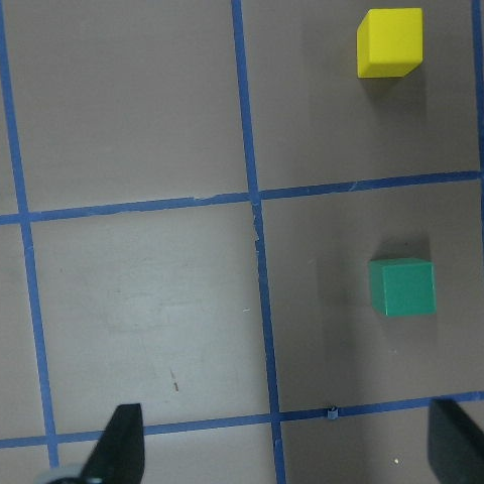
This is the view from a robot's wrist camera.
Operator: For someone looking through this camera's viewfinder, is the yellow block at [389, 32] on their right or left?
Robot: Right
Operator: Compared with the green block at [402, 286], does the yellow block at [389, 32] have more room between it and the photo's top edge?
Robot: No
